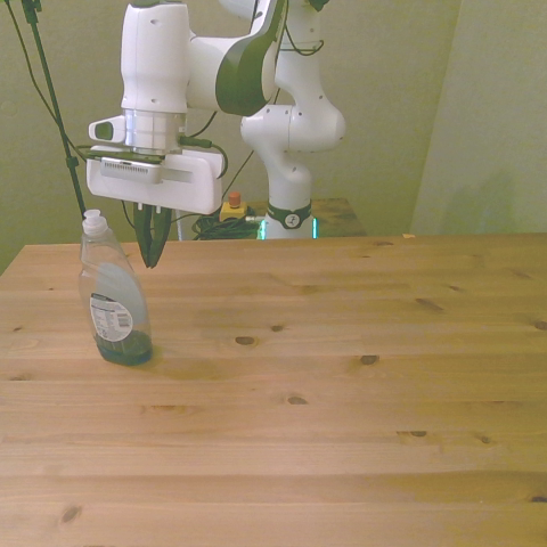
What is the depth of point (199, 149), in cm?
58.6
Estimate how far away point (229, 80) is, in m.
0.57
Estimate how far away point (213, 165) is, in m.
0.58
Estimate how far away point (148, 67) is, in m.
0.53
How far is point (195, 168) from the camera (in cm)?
58.1
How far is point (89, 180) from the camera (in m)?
0.64
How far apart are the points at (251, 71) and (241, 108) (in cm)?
5.0
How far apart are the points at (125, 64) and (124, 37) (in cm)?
3.0
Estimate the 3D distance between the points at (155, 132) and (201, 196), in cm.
9.9
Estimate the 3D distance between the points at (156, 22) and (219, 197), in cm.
22.2
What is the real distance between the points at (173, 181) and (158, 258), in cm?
12.8
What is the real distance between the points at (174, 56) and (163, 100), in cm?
5.3
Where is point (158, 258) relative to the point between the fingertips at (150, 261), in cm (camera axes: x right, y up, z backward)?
1.3, 0.5, 0.6
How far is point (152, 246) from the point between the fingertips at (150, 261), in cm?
3.2
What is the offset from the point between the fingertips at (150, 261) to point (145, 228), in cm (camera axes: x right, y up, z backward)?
-0.4, 4.8, 2.8
